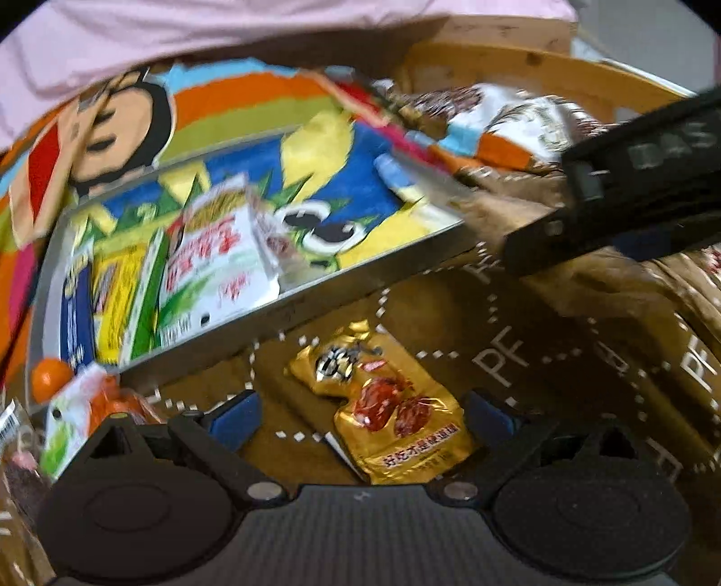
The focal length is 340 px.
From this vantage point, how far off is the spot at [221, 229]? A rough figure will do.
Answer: 20 centimetres
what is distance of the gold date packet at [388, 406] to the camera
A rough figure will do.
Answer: 14 centimetres
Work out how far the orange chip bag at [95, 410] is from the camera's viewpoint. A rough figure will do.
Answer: 11 centimetres
